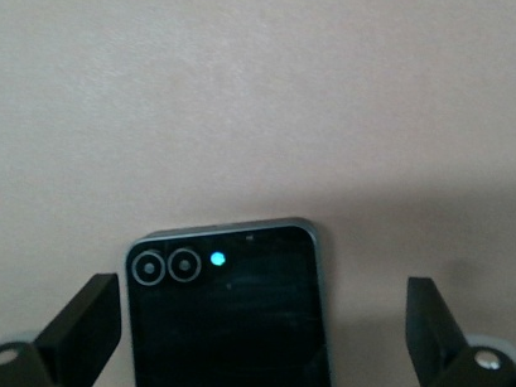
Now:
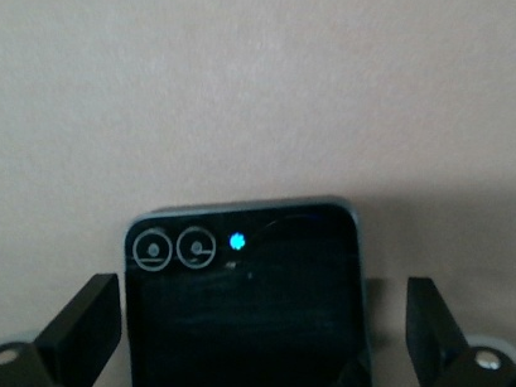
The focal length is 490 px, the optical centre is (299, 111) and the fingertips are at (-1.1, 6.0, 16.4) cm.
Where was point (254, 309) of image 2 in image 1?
[234, 314]
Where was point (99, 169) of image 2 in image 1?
[100, 200]
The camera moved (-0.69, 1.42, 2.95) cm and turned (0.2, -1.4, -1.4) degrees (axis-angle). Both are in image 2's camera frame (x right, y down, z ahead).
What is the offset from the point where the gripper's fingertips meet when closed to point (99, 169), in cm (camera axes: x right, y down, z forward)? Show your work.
Match in image 1: (100, 200)
Lens distortion: small
With the camera's turn undone = (100, 200) rotated by (-0.2, 1.4, 1.4) degrees = (112, 196)
Shift in y = 196 - 169 = 27 px
Pixels from centre = 196 - 111 = 85 px
Depth = (focal length * move down - pixels from centre * move ahead) / shift = (490 * 1.42 - 85 * 2.95) / 27 = (695.8 - 250.75) / 27 = 445.05 / 27 = 16.5 cm
Right of the camera = (x - centre x) * depth / focal length = (99 - 299) * 16.5 / 490 = -6.7 cm
Down from the camera = (y - centre y) * depth / focal length = (169 - 111) * 16.5 / 490 = 2.0 cm
Offset = (right, down, depth) - fingertips = (-6.7, 2.0, 16.5) - (-1.1, 6.0, 16.4) = (-5.6, -4.0, 0.1) cm
Between the fingers? no
